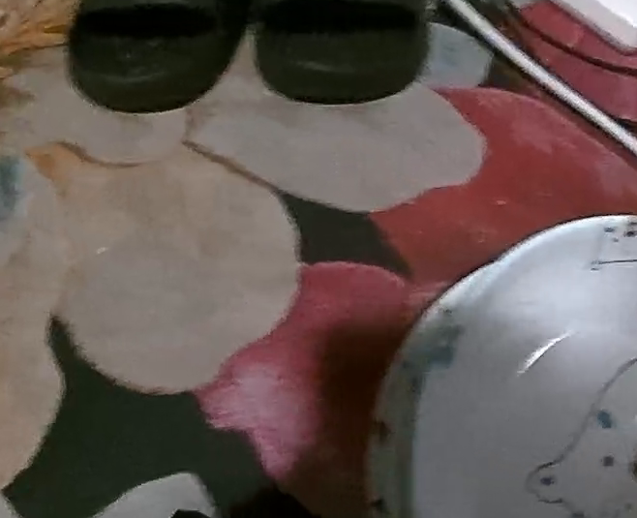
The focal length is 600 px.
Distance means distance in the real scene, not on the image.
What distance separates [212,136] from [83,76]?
8.2cm

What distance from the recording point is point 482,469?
0.569ft

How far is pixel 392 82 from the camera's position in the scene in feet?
0.998

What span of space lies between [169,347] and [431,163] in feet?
0.492

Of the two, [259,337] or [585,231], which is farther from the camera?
[259,337]

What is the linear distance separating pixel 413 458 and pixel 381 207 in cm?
13.9

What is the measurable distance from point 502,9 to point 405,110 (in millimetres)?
135

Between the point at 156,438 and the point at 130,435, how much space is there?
1.1 centimetres

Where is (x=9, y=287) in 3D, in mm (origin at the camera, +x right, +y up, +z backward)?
(-142, -7, -245)

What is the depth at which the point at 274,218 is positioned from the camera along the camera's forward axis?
0.266 meters

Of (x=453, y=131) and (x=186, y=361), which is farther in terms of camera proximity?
(x=453, y=131)

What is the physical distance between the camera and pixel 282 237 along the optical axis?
0.260 metres

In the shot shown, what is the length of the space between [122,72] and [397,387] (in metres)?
0.216

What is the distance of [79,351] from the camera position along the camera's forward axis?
0.753 ft

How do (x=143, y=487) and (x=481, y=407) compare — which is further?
(x=143, y=487)

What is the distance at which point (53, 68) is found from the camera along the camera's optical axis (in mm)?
321

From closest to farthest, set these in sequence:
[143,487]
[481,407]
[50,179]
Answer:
[481,407]
[143,487]
[50,179]

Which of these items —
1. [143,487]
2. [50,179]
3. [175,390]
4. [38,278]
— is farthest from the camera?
[50,179]

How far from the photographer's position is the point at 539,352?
19.6 cm

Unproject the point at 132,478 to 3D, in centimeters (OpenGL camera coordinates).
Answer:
(-7.2, -7.7, -20.3)

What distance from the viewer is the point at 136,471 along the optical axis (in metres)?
0.205

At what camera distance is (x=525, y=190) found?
0.922 feet

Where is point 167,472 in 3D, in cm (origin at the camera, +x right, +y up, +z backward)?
(-5.8, -7.5, -20.5)
